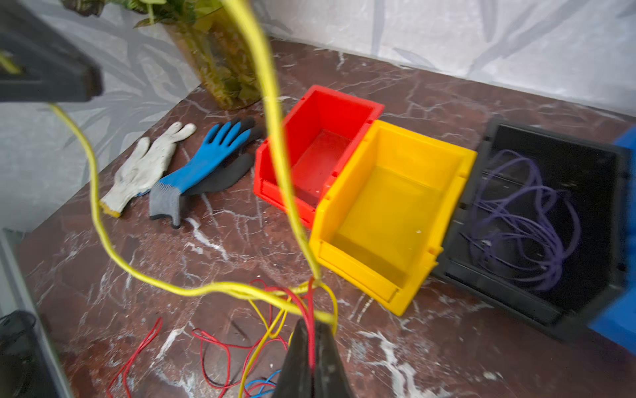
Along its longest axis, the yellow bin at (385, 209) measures 0.183 meters.
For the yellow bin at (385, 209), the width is 0.122 meters.
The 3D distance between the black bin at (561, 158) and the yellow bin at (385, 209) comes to 0.195 meters.
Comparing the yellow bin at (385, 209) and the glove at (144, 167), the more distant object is the glove.
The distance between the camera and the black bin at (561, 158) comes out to 0.248 meters.
